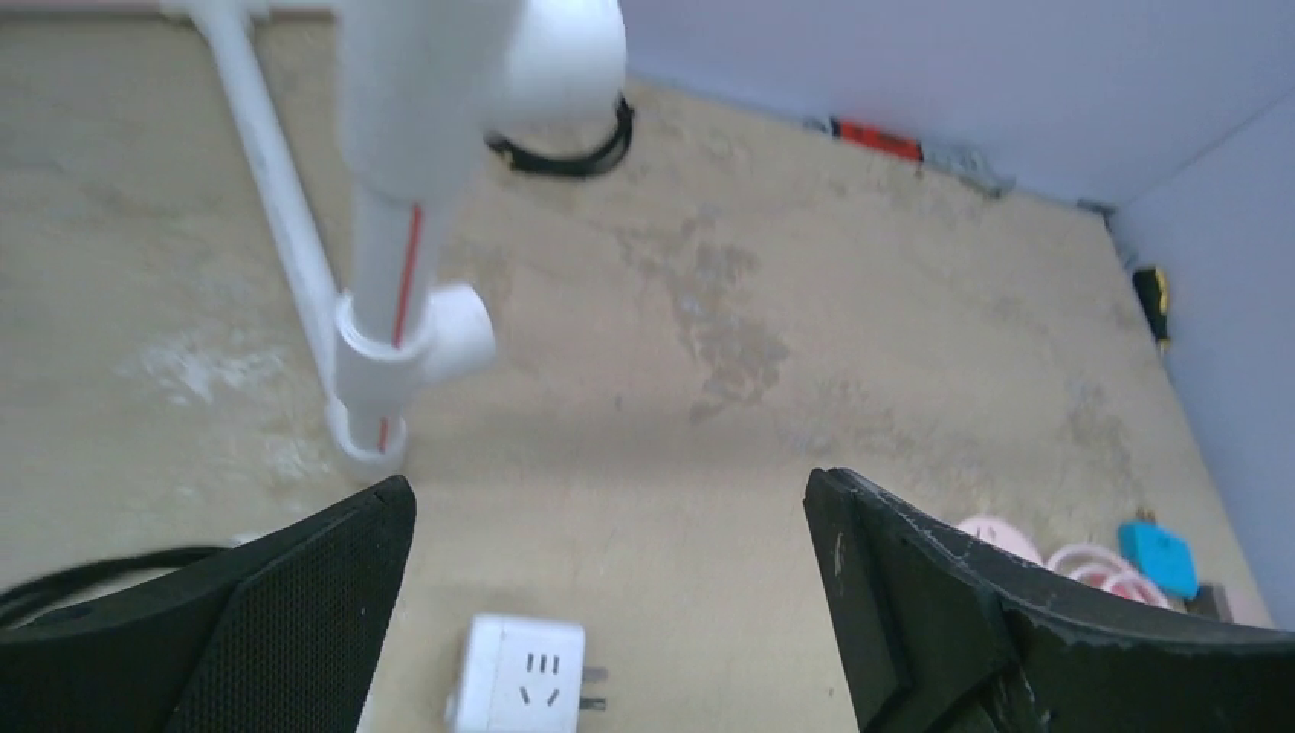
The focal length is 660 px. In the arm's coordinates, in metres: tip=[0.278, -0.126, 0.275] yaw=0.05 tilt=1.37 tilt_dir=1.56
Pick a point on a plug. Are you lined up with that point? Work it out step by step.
Plug: pixel (515, 695)
Where the gripper would land if lowered straight down: (498, 618)
Gap right in the image ≈ 0.011 m
Gap up in the image ≈ -0.034 m
Image right, in the arm's axes = (cos(yaw), sin(yaw)) = (cos(0.05), sin(0.05)) = (0.999, 0.050)
Image up, in the arm's axes = (-sin(yaw), cos(yaw)) = (-0.050, 0.999)
Move = gap right × image right + gap up × image up = 0.011 × (0.999, 0.050) + (-0.034) × (-0.050, 0.999) = (0.013, -0.033) m
Goal = tip + move = (0.278, -0.126) + (0.013, -0.033) = (0.291, -0.159) m
Length of the move = √(0.013² + (-0.033)²) = 0.035 m
Lined up (within 0.02 m)? 0.035 ≥ 0.02, so no
